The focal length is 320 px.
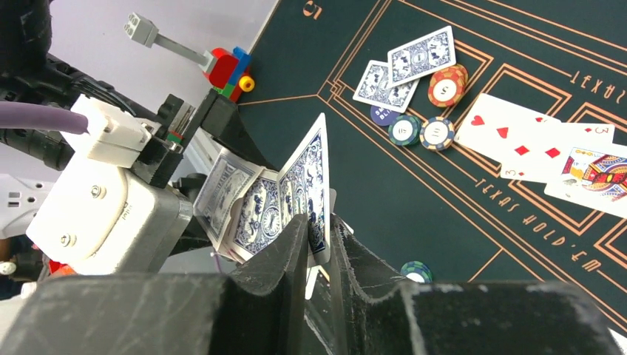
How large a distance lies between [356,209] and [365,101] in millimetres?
155

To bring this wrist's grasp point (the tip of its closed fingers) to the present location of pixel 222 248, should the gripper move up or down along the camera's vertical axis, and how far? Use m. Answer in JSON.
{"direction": "down", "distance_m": 0.020}

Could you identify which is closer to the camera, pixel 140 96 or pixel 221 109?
pixel 221 109

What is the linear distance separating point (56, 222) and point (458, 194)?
0.368 m

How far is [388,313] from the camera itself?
0.043 meters

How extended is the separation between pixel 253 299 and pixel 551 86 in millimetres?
405

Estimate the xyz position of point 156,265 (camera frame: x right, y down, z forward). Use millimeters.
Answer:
(-66, 34, 130)

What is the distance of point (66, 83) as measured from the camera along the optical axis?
0.171m

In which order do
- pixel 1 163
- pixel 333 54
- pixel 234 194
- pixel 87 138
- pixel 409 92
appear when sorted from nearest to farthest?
pixel 87 138 < pixel 234 194 < pixel 409 92 < pixel 333 54 < pixel 1 163

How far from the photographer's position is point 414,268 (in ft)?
1.273

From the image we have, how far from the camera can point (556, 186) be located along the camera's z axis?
0.321 meters

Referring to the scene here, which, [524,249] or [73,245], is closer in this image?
[73,245]

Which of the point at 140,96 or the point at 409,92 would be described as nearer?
the point at 409,92

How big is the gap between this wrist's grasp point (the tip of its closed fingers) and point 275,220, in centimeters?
6.6

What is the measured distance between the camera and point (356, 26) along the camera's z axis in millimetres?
496

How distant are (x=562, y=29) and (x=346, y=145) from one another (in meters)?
0.281

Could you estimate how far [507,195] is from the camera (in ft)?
1.136

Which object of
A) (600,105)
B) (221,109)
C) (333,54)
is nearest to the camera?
(221,109)

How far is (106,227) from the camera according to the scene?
0.111 metres

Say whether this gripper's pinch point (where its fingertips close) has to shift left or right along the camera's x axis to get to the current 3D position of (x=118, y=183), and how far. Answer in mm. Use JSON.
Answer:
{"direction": "left", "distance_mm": 70}

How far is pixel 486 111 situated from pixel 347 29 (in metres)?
0.256

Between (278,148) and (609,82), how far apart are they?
1.433 ft

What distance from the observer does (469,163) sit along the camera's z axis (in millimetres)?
373

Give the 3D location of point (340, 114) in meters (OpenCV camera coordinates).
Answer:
(0.032, -0.103, 0.492)

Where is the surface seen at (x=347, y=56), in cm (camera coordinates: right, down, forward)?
(4.3, -19.5, 49.8)

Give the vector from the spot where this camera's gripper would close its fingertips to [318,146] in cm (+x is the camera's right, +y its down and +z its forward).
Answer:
(0.1, -4.1, -0.8)

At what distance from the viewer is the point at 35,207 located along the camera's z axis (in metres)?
0.347
